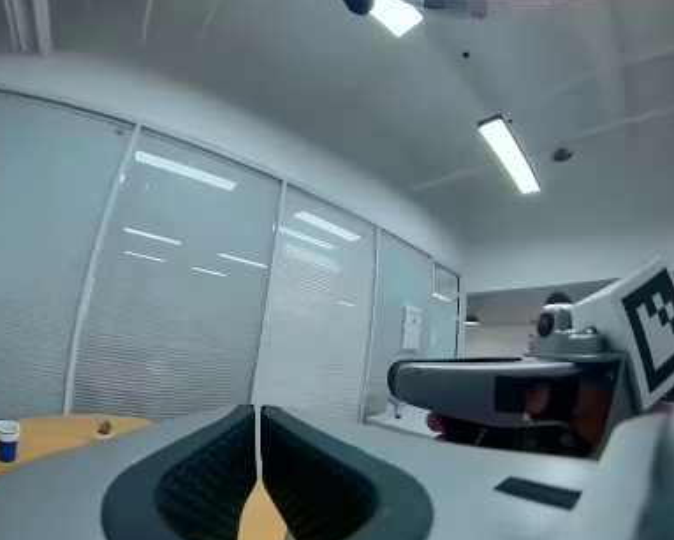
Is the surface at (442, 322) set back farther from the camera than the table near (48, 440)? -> yes
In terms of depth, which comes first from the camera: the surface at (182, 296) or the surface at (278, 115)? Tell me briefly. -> The surface at (182, 296) sits closer.
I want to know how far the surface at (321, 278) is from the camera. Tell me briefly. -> Looks like 211 cm.
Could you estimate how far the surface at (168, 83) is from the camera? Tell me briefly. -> Approximately 141 cm.
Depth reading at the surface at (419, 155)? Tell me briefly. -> It's about 345 cm away.
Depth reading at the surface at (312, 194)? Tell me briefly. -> Its depth is about 216 cm.
